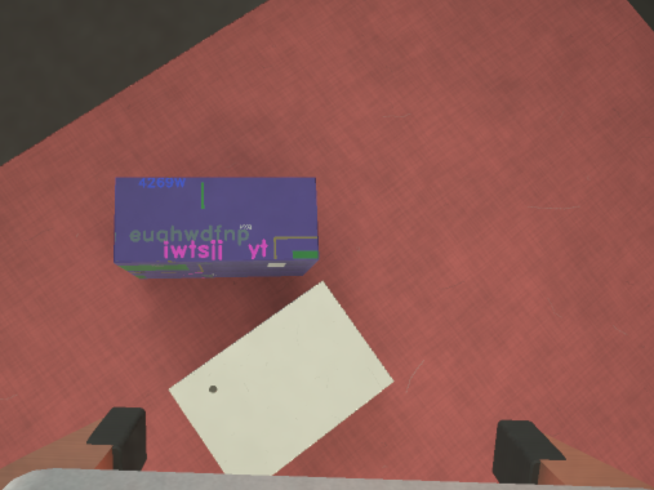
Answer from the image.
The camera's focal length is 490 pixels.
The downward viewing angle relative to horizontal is 75°.
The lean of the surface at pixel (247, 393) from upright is 90°.
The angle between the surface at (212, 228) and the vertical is 90°.
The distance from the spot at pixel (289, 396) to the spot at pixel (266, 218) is 0.11 meters.
